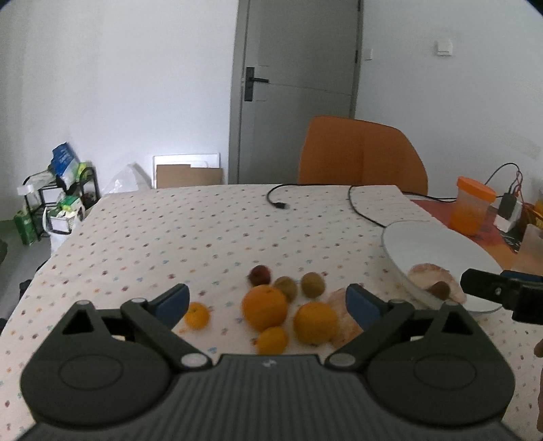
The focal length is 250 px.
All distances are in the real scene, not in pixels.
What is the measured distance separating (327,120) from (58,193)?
1.813 m

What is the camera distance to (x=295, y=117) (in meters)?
1.596

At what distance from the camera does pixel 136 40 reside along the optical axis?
1.119 m

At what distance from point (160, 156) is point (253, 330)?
1.611m

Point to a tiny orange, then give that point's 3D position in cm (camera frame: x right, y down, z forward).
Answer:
[197,315], at (-6.4, 7.7, 20.4)

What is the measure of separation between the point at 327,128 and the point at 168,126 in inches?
46.64

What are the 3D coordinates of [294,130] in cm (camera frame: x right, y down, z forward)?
(15.9, -66.1, 163.9)

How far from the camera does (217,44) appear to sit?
4.165 ft

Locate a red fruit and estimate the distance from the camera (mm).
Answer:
(260, 275), 261 mm

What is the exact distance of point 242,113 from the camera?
4.984 feet

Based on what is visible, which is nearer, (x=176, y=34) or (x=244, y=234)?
(x=244, y=234)

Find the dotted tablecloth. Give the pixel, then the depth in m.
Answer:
(204, 237), 0.345 m

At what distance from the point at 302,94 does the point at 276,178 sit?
62.3 cm

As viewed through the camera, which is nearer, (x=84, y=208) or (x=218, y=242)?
(x=218, y=242)

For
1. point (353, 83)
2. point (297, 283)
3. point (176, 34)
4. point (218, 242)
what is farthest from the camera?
point (353, 83)

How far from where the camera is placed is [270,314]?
207 mm

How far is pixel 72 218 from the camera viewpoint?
3.887 ft

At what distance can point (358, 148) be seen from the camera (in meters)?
0.763

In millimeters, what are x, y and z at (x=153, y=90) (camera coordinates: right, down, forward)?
(-752, -881, 1328)

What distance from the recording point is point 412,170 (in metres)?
0.746
